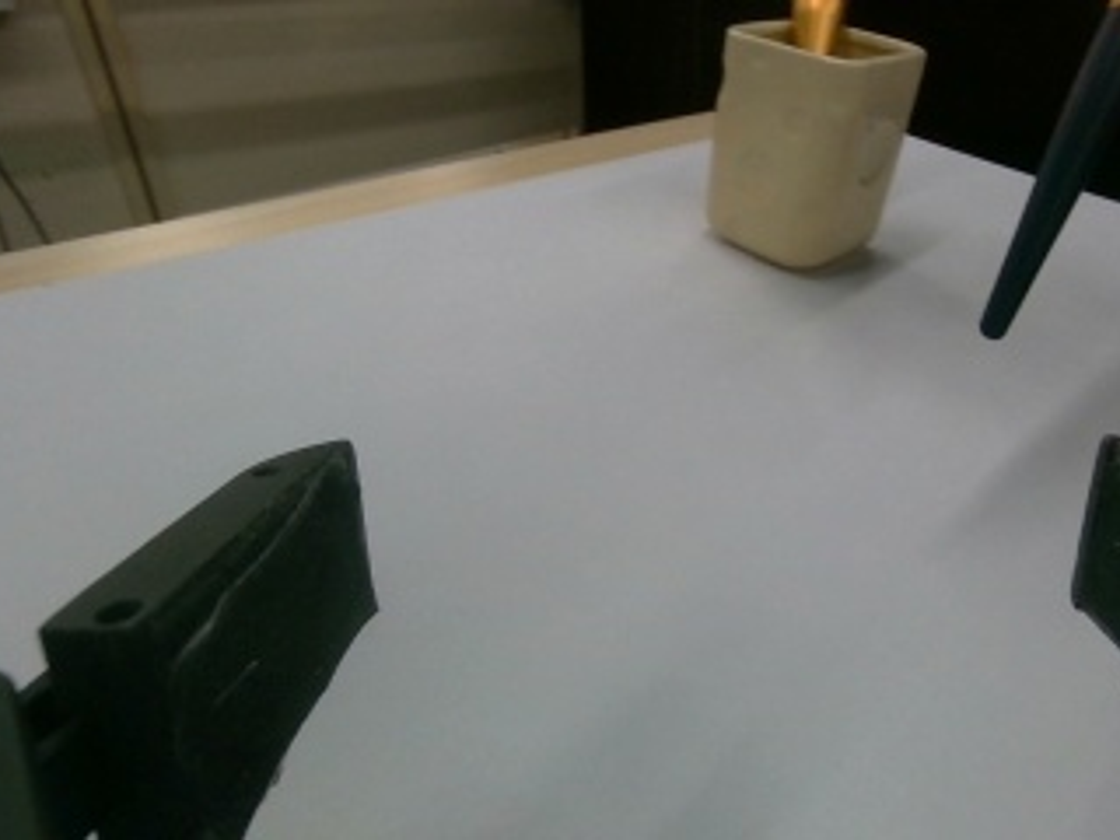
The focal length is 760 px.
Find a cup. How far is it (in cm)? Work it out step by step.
Position in the image: (813, 145)
Edges: (789, 268), (824, 54)
Size in the image = sqrt((824 - 789)**2 + (268 - 54)**2) = 217 px
Actual size ~ 10.4 cm
Depth = focal length * actual size / size in the image = 760 * 10.4 / 217 = 36.4 cm
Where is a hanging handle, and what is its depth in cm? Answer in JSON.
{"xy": [1065, 169], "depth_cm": 22.1}
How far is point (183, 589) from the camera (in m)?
0.061
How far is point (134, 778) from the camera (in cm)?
5.9
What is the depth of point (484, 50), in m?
1.619
